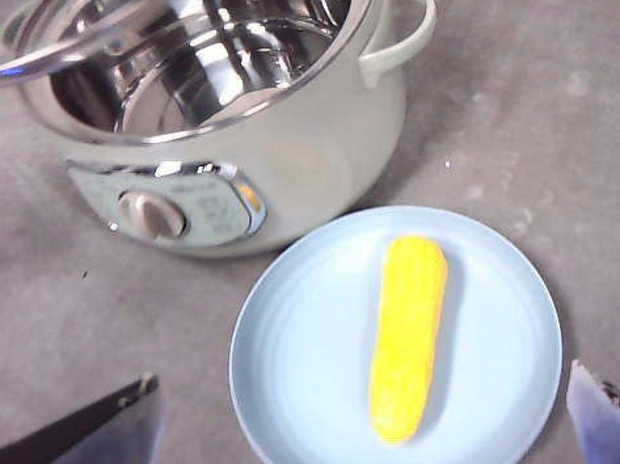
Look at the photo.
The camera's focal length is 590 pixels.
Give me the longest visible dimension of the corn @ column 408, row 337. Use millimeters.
127 millimeters
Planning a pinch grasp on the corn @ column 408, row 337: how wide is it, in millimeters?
35 millimeters
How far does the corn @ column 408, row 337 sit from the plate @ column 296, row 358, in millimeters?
84 millimeters
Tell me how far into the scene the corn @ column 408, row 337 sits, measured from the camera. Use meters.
0.338 meters
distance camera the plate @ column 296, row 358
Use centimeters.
38.2 centimeters
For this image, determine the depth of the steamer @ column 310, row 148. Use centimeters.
35.4 centimeters
